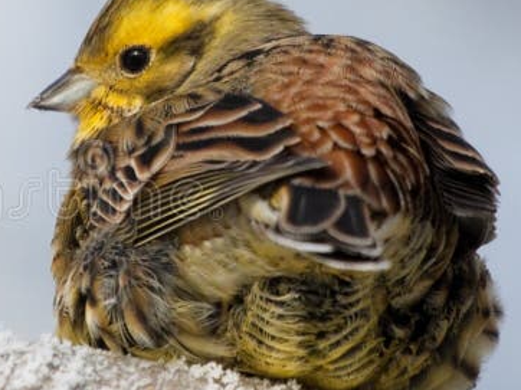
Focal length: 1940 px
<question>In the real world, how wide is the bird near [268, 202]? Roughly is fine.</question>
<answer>8 cm</answer>
